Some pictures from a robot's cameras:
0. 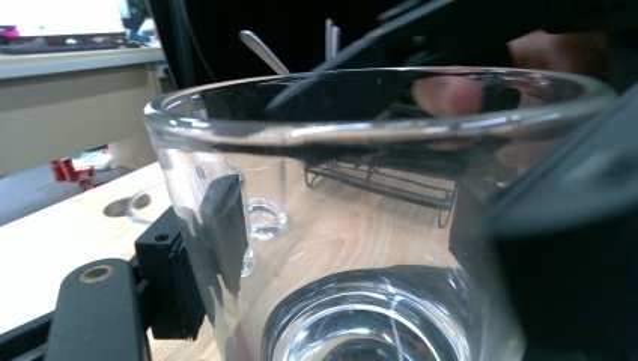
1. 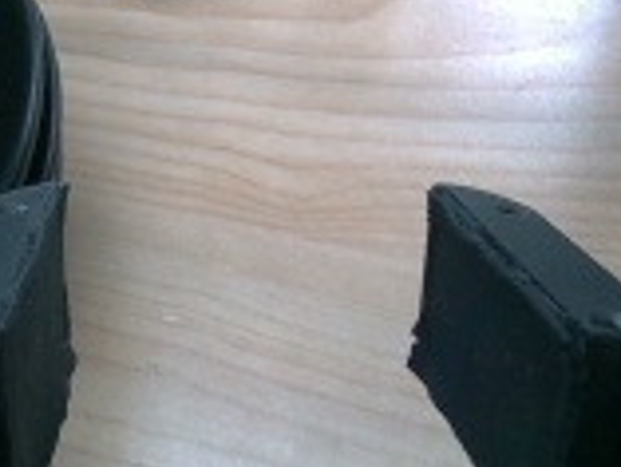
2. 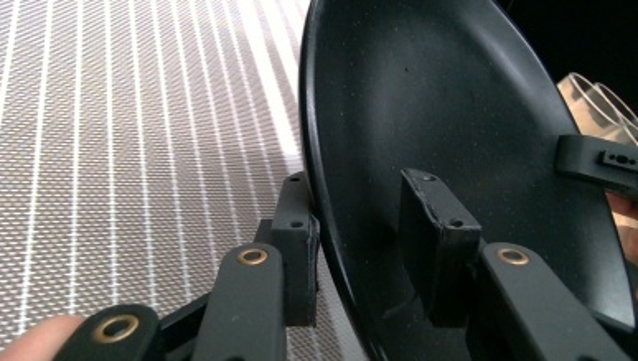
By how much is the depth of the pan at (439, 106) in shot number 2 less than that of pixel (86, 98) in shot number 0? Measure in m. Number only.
1.28

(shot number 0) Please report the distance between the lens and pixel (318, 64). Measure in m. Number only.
1.26

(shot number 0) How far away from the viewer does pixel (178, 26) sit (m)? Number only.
1.34

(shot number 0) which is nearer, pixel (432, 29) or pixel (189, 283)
pixel (189, 283)

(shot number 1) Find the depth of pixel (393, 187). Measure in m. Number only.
0.19

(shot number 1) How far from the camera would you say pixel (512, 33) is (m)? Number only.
0.22

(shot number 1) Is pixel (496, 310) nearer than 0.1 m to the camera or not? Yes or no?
yes

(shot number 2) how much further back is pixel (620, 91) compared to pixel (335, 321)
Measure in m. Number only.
0.98

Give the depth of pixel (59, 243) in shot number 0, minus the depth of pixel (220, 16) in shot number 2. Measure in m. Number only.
0.08

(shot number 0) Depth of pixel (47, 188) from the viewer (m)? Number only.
1.86

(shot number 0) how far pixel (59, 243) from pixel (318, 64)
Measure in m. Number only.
1.09

